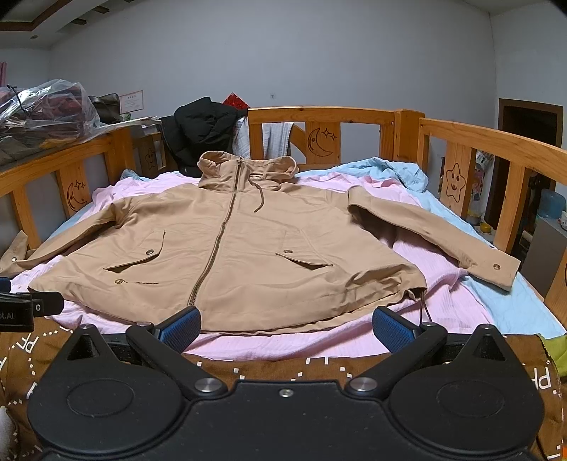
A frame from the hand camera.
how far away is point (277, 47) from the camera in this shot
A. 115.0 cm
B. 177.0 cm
B
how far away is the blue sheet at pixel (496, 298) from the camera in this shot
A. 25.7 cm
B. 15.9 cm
A
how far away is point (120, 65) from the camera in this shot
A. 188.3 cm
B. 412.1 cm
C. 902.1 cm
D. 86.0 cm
A
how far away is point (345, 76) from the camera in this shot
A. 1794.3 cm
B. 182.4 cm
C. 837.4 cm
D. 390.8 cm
B
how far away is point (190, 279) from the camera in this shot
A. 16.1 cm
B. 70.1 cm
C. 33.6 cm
C
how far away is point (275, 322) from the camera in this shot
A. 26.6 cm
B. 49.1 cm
A
